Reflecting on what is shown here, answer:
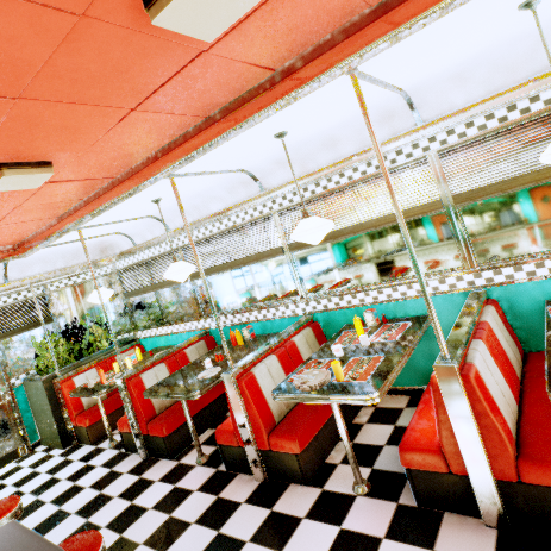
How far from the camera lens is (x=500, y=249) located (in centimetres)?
373

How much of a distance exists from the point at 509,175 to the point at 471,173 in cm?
30

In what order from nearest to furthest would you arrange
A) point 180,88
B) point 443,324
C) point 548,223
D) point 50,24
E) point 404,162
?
point 50,24, point 180,88, point 548,223, point 404,162, point 443,324

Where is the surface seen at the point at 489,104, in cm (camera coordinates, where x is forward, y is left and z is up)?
(329, -186, 150)

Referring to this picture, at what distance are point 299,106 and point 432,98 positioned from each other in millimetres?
1446

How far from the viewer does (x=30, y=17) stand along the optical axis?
1.21 m

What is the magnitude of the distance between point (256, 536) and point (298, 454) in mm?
690

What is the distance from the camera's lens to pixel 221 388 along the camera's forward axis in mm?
5618

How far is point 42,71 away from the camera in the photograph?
1.56m

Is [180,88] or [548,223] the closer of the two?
[180,88]

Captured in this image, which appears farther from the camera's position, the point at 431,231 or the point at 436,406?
the point at 431,231

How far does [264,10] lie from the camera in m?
1.63

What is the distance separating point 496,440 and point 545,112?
2.61 m

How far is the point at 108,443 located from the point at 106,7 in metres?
5.97

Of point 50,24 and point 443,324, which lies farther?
point 443,324

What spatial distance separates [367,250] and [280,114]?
2082 mm

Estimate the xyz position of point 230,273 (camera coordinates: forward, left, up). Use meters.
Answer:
(5.73, 0.70, 0.06)

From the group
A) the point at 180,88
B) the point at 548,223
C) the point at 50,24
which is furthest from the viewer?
the point at 548,223

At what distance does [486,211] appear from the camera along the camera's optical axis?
3693 millimetres

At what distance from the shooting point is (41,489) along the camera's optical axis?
202 inches

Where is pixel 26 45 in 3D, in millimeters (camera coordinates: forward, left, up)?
(1347, 975, 899)

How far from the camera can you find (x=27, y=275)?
5929 mm

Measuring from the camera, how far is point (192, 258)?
6047 mm
